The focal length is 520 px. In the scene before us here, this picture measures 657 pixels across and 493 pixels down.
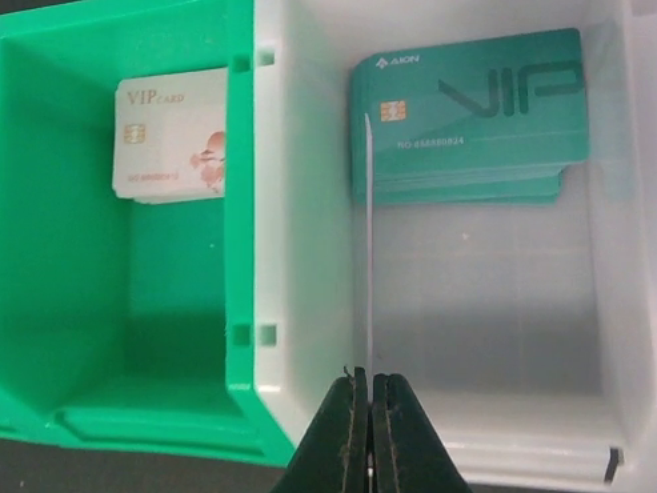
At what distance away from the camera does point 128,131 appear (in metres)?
0.25

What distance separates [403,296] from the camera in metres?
0.23

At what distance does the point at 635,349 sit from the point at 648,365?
0.045 feet

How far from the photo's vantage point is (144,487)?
0.27 m

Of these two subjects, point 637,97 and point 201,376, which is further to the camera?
point 201,376

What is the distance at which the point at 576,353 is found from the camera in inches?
7.93

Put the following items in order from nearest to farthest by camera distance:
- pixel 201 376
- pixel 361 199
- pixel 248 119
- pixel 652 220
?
pixel 652 220 → pixel 248 119 → pixel 361 199 → pixel 201 376

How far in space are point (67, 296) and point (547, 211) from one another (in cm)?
20.7

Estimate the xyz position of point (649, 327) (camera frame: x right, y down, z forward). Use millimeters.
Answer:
(83, 21, 132)

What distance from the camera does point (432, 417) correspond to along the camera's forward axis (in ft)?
0.65

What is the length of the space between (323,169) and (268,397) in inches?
3.31

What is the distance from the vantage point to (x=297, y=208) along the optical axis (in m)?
0.17

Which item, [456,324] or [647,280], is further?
[456,324]

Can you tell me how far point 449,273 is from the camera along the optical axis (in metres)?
0.22

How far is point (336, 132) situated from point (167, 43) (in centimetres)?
7.9

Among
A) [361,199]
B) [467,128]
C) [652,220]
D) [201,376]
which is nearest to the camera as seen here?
[652,220]

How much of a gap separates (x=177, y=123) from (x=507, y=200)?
15.0 cm

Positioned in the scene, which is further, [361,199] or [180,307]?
[180,307]

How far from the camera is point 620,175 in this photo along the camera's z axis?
0.15 metres

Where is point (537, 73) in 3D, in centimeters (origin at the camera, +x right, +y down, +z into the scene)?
(8.2, -6.8, 19.7)

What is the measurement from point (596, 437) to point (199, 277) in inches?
7.12

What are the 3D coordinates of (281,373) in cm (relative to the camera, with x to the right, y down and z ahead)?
(-1.4, 3.8, 16.1)

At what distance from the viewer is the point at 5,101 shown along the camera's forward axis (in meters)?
0.21
